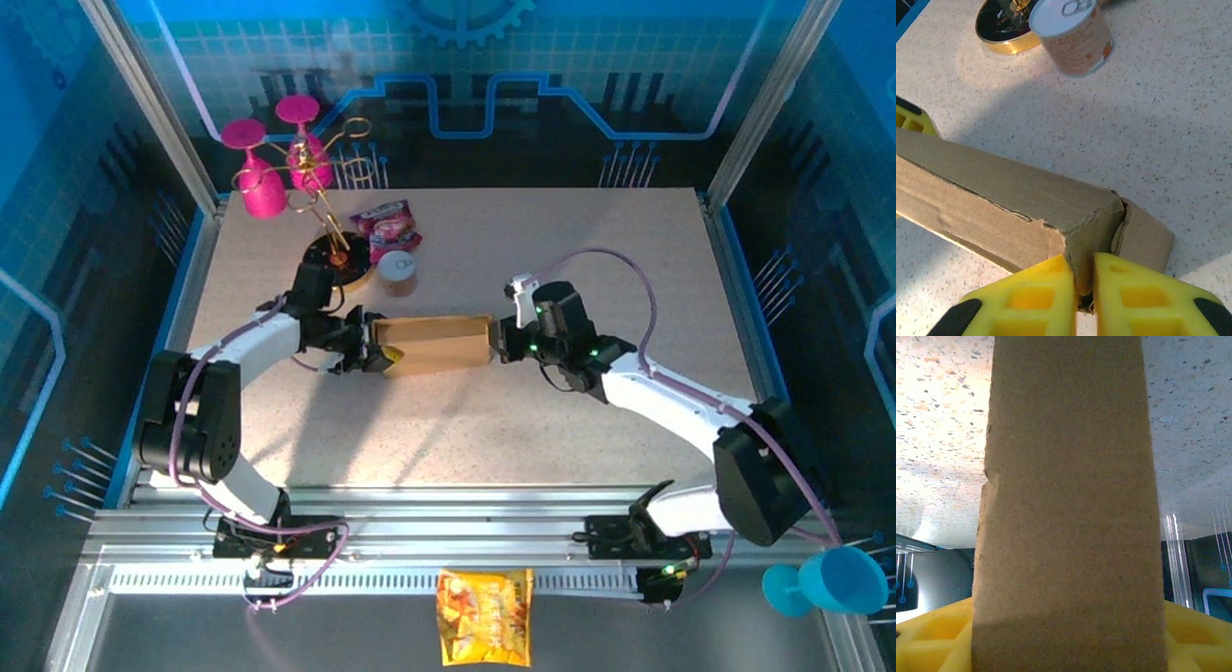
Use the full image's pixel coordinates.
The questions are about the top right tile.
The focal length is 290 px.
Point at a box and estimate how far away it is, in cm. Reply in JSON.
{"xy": [976, 189], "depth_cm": 10.9}
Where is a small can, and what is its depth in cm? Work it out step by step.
Pixel: (1072, 29)
Opposite edges: (1043, 45), (1103, 15)
Span in the image = √((1103 - 1043)² + (45 - 15)²) = 67 px
Actual span ≈ 6.8 cm
Depth = focal length × actual span / span in the image = 290 × 6.8 / 67 = 29.4 cm
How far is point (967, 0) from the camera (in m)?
0.51
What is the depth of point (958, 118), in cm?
37.8
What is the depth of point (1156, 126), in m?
0.27
